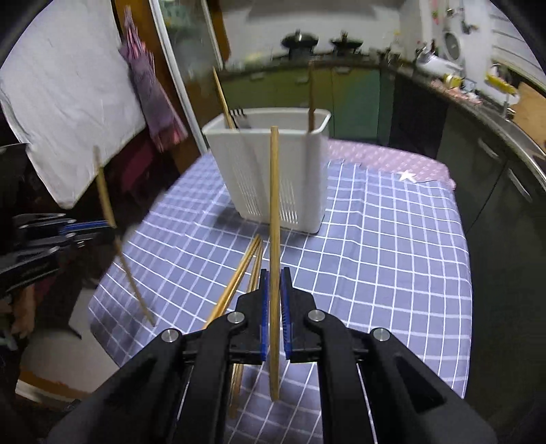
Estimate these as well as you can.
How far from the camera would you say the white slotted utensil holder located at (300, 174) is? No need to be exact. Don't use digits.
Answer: Twenty-two centimetres.
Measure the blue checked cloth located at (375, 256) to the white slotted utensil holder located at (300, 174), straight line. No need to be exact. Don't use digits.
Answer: Fifteen centimetres.
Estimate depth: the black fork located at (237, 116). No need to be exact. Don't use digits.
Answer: Twenty-five centimetres.
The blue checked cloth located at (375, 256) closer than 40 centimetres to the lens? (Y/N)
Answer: Y.
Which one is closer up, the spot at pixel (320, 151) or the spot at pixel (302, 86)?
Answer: The spot at pixel (320, 151).
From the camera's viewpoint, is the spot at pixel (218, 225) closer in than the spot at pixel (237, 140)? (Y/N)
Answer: N.
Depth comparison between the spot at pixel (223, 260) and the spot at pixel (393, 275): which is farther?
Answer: The spot at pixel (223, 260).
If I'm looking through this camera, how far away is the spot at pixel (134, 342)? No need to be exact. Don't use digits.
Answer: Twenty-two centimetres.
